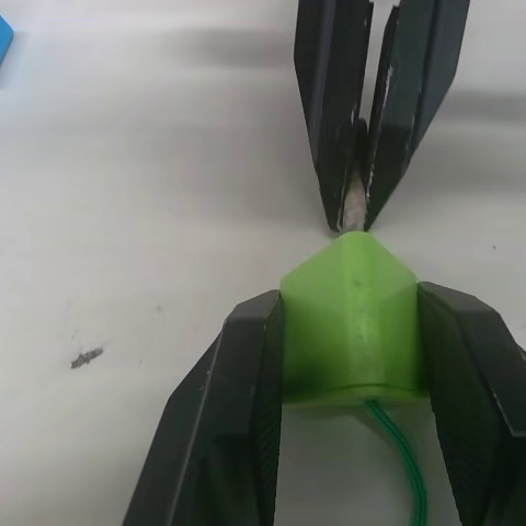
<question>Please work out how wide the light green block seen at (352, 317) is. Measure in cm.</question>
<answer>2.8 cm</answer>
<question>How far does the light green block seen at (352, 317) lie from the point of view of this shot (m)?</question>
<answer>0.079 m</answer>
